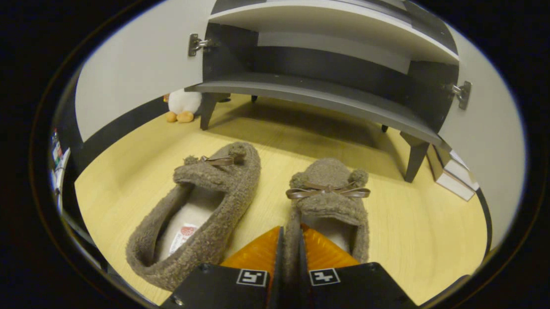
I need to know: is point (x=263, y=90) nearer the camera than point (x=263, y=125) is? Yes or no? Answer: Yes
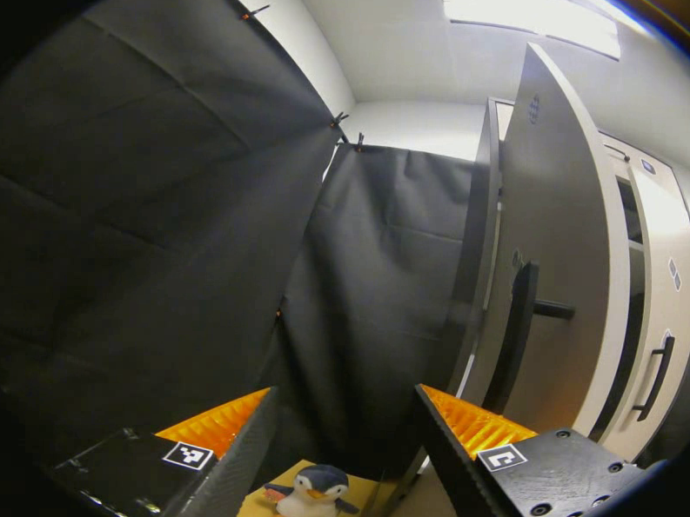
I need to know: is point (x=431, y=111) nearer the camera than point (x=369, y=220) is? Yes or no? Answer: No
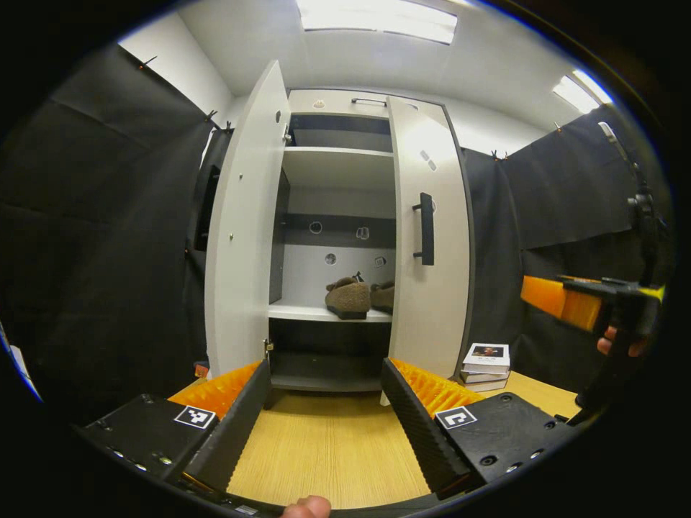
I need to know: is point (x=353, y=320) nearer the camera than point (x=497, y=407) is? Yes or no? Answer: No
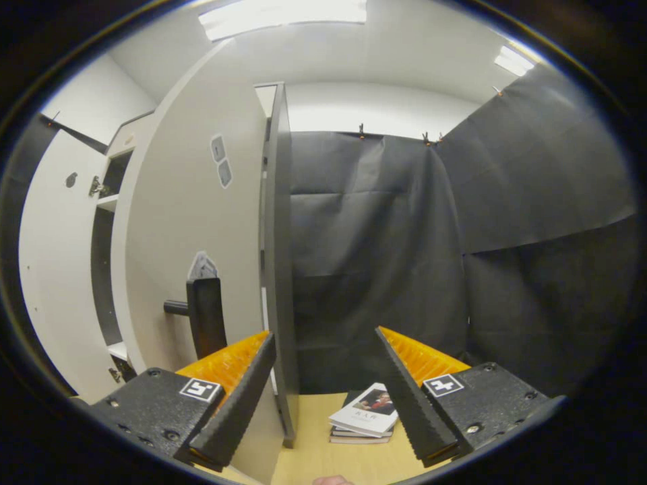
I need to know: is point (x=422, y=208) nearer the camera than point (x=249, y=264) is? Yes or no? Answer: No
